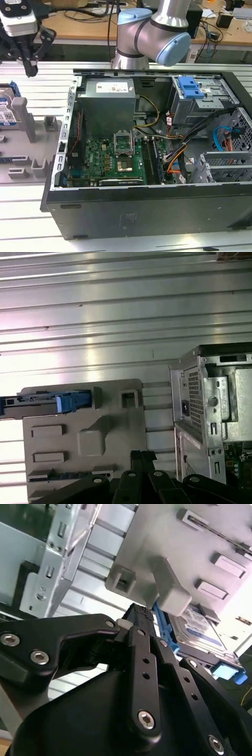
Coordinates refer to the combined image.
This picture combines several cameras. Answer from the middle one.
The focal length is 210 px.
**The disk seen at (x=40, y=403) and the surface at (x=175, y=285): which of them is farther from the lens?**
the surface at (x=175, y=285)

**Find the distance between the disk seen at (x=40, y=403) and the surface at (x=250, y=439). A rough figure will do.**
around 225 millimetres

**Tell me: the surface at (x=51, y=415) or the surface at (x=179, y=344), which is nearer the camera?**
the surface at (x=51, y=415)

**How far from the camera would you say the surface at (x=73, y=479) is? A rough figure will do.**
around 340 millimetres

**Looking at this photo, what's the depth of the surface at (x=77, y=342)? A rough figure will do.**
around 386 millimetres

